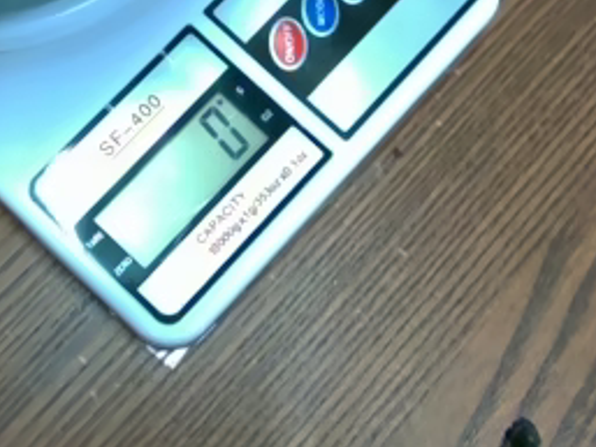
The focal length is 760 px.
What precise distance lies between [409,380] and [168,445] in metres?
0.070

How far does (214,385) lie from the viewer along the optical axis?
0.213 metres

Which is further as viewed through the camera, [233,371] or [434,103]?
[434,103]

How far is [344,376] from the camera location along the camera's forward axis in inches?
8.64

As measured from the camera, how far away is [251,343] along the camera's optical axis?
0.713 ft

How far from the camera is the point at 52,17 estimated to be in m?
0.195

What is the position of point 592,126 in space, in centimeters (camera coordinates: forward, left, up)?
(25.0, -8.6, 3.0)

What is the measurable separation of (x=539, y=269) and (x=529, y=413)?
0.041 metres

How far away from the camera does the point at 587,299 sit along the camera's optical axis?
0.236 metres

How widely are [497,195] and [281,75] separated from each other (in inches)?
2.91

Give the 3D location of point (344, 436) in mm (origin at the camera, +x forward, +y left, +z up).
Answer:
(216, -12, -59)

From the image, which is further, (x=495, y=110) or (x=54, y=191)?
(x=495, y=110)

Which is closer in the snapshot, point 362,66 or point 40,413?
point 40,413

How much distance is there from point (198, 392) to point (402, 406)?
0.057 m

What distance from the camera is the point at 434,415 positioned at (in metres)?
0.221

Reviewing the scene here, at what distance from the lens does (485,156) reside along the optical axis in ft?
0.795

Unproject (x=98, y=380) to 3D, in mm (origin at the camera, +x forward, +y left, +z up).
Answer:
(207, 56, -45)

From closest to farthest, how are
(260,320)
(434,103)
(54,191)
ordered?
1. (54,191)
2. (260,320)
3. (434,103)

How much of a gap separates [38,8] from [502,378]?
16.3 cm

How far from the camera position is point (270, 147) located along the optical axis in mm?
215

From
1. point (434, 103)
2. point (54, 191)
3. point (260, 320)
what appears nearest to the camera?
point (54, 191)

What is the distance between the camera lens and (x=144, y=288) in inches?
7.87
